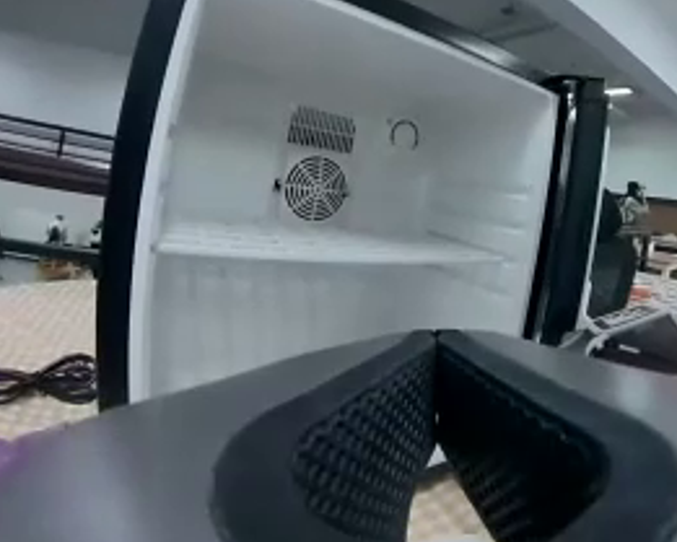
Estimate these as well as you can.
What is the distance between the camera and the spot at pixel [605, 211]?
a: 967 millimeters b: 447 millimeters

a

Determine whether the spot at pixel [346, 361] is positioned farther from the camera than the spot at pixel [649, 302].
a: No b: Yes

a

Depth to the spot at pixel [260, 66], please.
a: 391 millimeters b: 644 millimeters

a

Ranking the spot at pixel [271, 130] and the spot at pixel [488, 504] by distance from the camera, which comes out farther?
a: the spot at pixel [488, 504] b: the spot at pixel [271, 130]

b

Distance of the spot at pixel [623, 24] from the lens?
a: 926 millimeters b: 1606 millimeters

b

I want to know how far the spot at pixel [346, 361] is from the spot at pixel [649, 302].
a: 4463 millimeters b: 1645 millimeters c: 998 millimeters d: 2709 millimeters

b

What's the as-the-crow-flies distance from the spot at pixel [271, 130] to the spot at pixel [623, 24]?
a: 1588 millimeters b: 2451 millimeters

b

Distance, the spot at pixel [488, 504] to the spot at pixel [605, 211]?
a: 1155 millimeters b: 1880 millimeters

a

